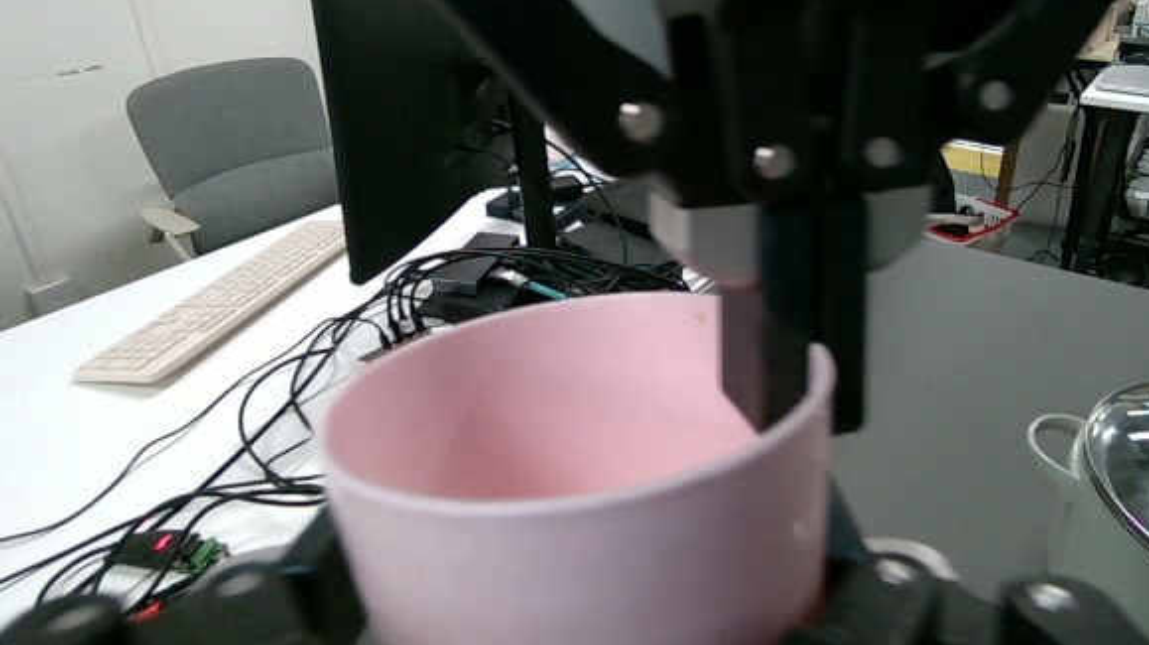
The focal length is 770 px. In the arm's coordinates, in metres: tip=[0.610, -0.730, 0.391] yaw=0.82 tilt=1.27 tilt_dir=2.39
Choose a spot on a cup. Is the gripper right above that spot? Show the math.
Cup: pixel (562, 513)
Going straight down, the gripper lands at: (593, 515)
Error right in the image ~ 0.004 m
Error up in the image ~ -0.062 m
Image right, in the arm's axes = (cos(yaw), sin(yaw)) = (cos(0.82), sin(0.82)) = (0.682, 0.731)
Image up, in the arm's axes = (-sin(yaw), cos(yaw)) = (-0.731, 0.682)
Move = error right * image right + error up * image up = 0.004 * (0.682, 0.731) + (-0.062) * (-0.731, 0.682) = (0.048, -0.039) m
Goal = tip + move = (0.610, -0.730) + (0.048, -0.039) = (0.658, -0.769) m
Distance to move = sqrt(0.048**2 + (-0.039)**2) = 0.062 m
Lined up (within 0.02 m)? 0.062 >= 0.02, so no
